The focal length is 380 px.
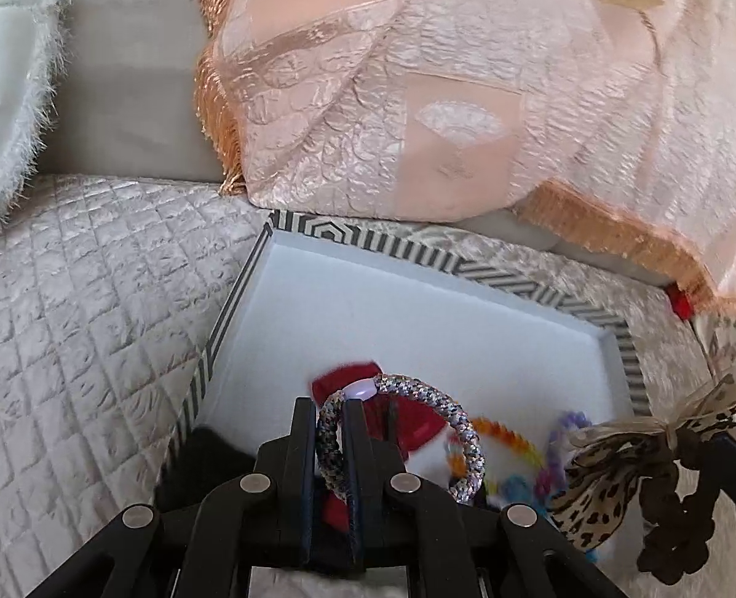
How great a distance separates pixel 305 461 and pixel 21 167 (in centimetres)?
33.0

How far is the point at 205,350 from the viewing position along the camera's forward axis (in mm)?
188

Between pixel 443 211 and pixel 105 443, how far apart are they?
12.67 inches

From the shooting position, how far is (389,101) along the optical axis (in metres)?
0.29

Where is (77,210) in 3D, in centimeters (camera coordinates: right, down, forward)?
(-28.3, -9.4, 28.7)

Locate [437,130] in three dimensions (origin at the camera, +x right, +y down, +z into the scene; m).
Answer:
(0.060, -0.139, 0.291)

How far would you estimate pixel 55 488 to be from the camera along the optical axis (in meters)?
0.14

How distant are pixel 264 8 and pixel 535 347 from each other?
341mm

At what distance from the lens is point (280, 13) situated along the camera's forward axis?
0.22 meters

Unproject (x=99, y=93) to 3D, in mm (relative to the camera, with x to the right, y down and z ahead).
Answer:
(-270, -223, 279)

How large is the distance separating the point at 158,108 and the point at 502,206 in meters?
0.35

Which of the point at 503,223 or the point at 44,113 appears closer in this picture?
the point at 44,113

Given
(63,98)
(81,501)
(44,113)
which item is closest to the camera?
(81,501)

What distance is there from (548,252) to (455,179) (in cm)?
16.4

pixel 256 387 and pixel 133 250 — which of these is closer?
pixel 256 387

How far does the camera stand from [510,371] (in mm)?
272

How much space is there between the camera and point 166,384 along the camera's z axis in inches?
8.12

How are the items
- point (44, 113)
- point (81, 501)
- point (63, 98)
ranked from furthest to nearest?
point (63, 98) > point (44, 113) > point (81, 501)

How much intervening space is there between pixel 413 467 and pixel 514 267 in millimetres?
238

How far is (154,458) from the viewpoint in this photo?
17.6cm

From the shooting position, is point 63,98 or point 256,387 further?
point 63,98

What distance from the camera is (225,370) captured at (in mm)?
218

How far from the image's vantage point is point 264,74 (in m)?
0.26
